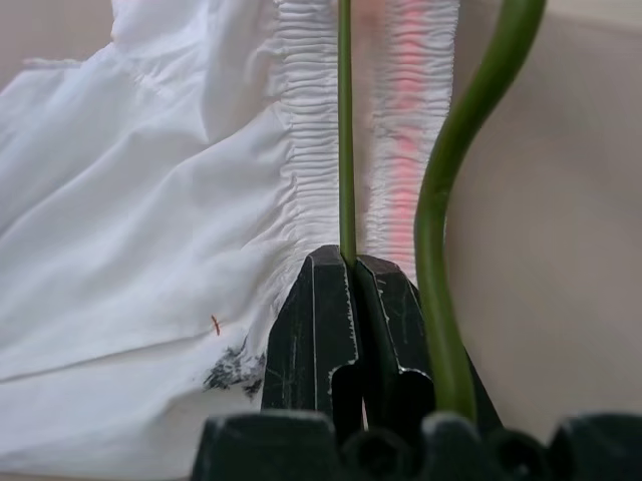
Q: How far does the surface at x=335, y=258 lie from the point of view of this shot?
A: I'd estimate 0.083m.
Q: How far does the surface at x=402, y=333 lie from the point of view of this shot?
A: I'd estimate 0.061m.
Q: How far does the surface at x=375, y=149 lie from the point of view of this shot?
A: I'd estimate 0.116m.
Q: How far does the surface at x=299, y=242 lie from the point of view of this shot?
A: I'd estimate 0.121m.
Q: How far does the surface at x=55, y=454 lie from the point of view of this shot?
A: I'd estimate 0.169m.
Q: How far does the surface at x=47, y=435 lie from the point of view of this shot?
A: I'd estimate 0.171m.
